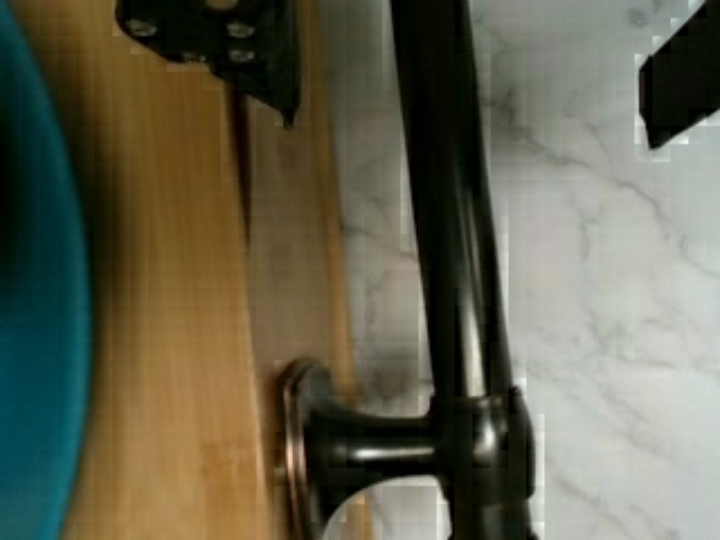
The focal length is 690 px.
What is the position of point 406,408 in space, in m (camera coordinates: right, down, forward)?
(0.018, 0.056, 0.280)

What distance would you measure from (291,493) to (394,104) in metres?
0.165

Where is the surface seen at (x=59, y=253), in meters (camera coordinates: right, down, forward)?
(-0.061, -0.003, 0.139)

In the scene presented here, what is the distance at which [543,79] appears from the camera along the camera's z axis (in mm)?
270

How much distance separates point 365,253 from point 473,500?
123mm

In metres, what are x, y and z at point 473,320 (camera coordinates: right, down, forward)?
(0.030, 0.013, 0.187)

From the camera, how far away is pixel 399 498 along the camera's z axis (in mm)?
277

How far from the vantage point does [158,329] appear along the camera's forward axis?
156mm

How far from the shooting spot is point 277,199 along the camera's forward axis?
0.204 meters

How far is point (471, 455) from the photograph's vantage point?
0.183 metres

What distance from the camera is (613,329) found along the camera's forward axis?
26.7 centimetres

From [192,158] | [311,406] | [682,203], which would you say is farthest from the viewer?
[682,203]

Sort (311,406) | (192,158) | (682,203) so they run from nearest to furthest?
(192,158) → (311,406) → (682,203)

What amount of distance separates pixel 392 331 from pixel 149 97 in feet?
0.502

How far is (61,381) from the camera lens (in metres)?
0.138

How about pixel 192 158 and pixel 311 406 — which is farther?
pixel 311 406

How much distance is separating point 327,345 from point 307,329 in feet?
0.085

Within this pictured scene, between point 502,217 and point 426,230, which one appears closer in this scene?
point 426,230

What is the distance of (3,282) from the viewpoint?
0.153 m

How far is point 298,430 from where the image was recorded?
17.7cm

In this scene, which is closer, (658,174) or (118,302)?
(118,302)

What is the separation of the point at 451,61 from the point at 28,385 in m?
0.132
